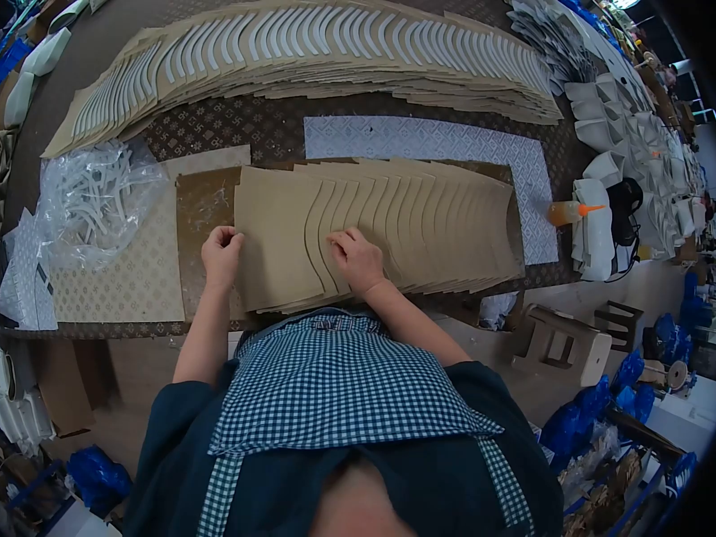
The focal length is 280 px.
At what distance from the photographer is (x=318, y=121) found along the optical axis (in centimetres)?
53.4

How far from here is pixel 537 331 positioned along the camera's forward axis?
136.8 centimetres

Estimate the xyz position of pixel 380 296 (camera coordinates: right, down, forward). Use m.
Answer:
(0.038, 0.046, 0.458)

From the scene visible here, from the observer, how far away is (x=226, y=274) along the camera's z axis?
0.42 metres

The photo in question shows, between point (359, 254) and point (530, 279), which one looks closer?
point (359, 254)

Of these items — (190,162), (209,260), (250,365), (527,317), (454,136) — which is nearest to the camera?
(250,365)

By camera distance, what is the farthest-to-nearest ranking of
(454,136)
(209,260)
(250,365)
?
(454,136)
(209,260)
(250,365)

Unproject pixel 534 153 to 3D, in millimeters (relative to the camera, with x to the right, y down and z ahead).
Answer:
(532, -332, 637)

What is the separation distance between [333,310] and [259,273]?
163 millimetres

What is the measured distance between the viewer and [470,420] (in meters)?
0.20

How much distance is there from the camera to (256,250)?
1.650 feet

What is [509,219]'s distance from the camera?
609mm

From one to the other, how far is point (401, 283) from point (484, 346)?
47.96 inches

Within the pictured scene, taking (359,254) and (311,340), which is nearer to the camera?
(311,340)

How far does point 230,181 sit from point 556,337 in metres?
2.10

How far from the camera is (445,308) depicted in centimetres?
130.8

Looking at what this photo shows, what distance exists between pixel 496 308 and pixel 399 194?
33.32 inches

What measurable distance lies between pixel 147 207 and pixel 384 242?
0.54 metres

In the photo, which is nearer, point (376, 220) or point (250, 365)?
point (250, 365)

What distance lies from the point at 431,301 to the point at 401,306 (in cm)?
99.1

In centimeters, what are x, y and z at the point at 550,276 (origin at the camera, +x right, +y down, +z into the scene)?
(56.9, 2.3, 66.1)

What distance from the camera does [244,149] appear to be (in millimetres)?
508

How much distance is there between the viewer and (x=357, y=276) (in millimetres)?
471
